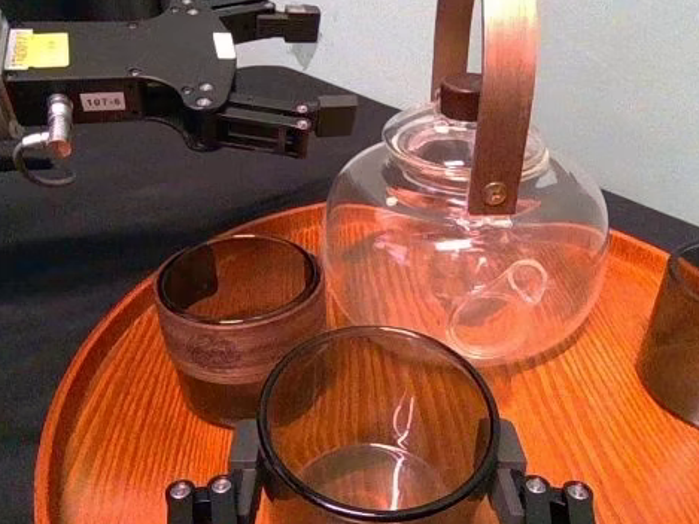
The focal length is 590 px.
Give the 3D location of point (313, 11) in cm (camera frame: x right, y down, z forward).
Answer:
(-2.0, -13.7, 32.0)

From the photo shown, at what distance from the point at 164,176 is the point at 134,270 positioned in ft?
0.466

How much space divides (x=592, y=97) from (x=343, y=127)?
0.256 meters

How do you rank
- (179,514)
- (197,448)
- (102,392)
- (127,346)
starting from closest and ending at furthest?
(179,514)
(197,448)
(102,392)
(127,346)

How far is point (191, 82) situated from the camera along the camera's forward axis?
0.261m

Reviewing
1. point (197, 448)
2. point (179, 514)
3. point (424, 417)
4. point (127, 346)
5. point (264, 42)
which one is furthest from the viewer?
point (264, 42)

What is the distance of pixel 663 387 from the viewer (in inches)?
9.87

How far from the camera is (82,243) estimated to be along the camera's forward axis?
396 mm

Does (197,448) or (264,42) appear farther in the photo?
(264,42)

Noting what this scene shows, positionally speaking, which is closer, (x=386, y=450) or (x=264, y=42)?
(x=386, y=450)

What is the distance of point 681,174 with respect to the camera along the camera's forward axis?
404 mm

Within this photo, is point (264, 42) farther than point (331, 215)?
Yes

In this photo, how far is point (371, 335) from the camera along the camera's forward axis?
190mm

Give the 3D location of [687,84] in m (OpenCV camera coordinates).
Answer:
(0.222, -0.117, 0.381)

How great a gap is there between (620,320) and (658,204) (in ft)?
0.534

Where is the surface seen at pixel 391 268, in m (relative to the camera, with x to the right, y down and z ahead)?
(0.019, 0.003, 0.262)

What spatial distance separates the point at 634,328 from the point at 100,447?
0.853ft

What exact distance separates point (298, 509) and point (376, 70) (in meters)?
0.559

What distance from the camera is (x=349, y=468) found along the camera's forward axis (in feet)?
0.658

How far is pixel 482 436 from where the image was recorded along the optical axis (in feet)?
0.564

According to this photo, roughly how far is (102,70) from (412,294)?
16.8cm

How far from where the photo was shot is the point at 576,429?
0.246m

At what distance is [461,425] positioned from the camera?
183 millimetres
